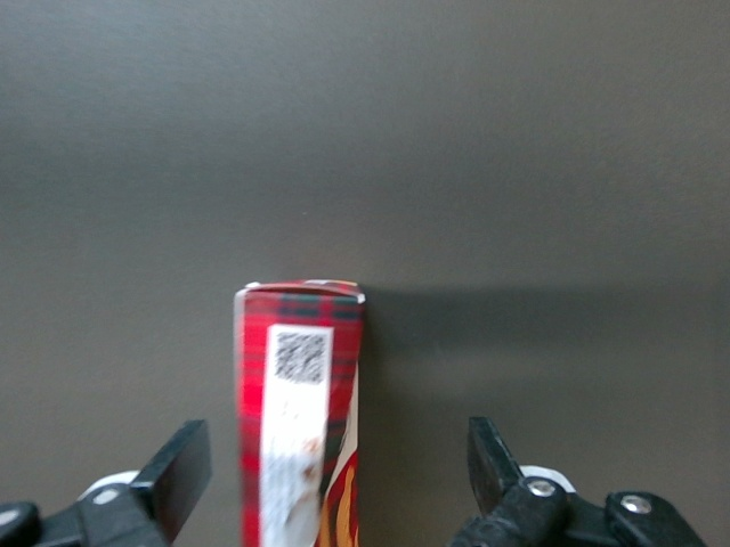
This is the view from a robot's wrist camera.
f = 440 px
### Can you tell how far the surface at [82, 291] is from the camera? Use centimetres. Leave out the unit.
24.1

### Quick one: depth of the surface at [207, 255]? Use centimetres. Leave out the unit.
24.3

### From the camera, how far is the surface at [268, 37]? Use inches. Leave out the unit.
9.5

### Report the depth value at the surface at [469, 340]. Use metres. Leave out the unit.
0.248

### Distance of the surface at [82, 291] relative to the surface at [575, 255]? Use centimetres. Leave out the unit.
27.5

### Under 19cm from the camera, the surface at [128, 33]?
No.

